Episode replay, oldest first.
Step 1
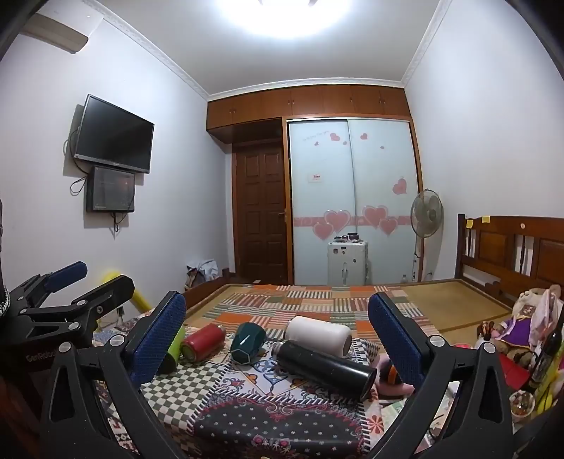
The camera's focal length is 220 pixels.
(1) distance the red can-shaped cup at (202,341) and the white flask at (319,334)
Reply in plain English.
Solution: Straight-line distance, the red can-shaped cup at (202,341) to the white flask at (319,334): 10.0 inches.
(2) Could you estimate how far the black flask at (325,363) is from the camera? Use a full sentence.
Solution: From where the picture was taken, the black flask at (325,363) is about 12.7 inches away.
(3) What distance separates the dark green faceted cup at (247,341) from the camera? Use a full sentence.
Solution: Seen from the camera, the dark green faceted cup at (247,341) lies at a depth of 16.6 inches.
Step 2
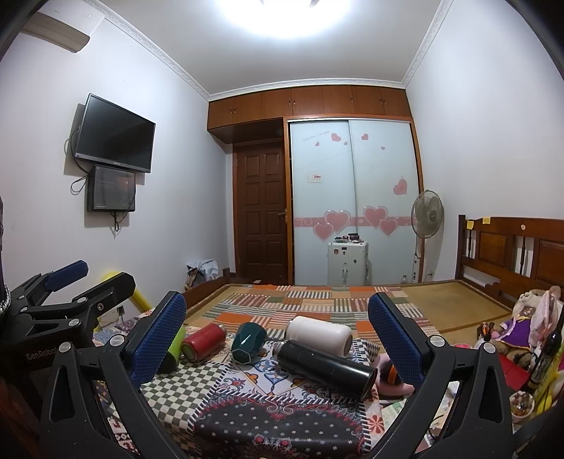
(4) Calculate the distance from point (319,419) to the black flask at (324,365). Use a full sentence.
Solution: Measured in 3D, the distance from point (319,419) to the black flask at (324,365) is 4.0 inches.
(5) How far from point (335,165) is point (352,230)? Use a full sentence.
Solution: Point (352,230) and point (335,165) sit about 29.5 inches from each other.
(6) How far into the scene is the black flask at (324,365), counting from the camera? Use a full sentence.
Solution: From where the picture was taken, the black flask at (324,365) is about 12.7 inches away.
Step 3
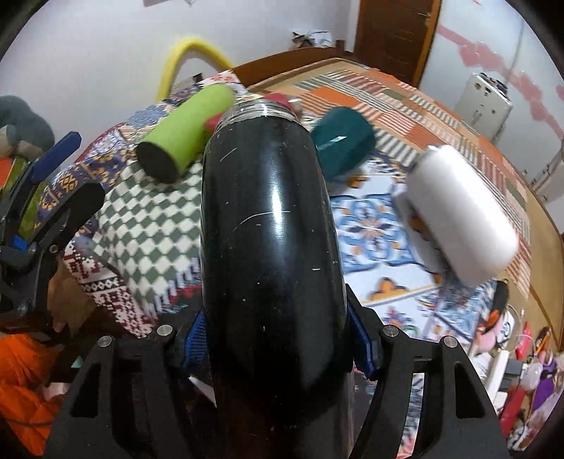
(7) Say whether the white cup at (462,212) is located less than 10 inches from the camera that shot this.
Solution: Yes.
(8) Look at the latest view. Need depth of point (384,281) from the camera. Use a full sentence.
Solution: The scene depth at point (384,281) is 7.0 inches.
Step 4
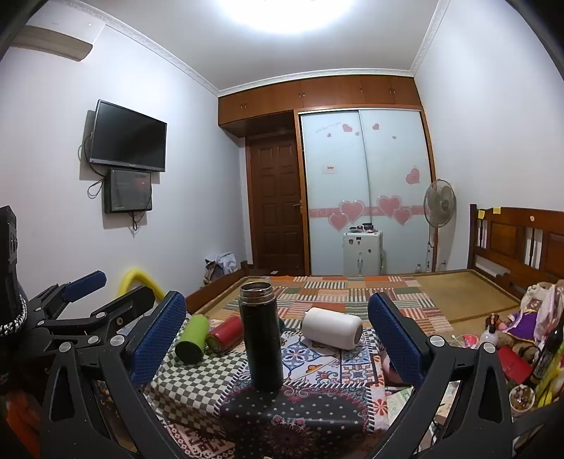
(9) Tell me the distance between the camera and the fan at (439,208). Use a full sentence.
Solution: The distance between the camera and the fan at (439,208) comes out to 60.0 inches.
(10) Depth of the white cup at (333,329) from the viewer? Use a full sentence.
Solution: The photo places the white cup at (333,329) at a depth of 17.5 inches.
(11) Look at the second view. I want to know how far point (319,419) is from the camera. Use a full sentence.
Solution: Along the camera's viewing axis, point (319,419) is 9.5 inches out.
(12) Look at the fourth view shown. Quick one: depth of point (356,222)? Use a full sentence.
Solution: The camera sees point (356,222) at a depth of 90.2 inches.
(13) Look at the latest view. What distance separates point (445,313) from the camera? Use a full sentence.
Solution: The camera sees point (445,313) at a depth of 30.5 inches.
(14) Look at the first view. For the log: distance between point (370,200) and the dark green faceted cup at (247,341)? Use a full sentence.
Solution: The 3D distance between point (370,200) and the dark green faceted cup at (247,341) comes to 85.8 inches.
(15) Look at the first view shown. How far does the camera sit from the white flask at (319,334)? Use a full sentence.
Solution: Relative to the camera, the white flask at (319,334) sits at a depth of 16.1 inches.
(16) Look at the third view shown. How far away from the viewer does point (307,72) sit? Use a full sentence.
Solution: Point (307,72) has a depth from the camera of 31.9 inches.
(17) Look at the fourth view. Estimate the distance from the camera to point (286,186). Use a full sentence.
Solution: From where the picture was taken, point (286,186) is about 121.1 inches away.
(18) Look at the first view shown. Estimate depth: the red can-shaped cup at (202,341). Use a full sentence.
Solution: The estimated depth of the red can-shaped cup at (202,341) from the camera is 16.7 inches.
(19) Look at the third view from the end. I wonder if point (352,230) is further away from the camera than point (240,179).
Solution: No.
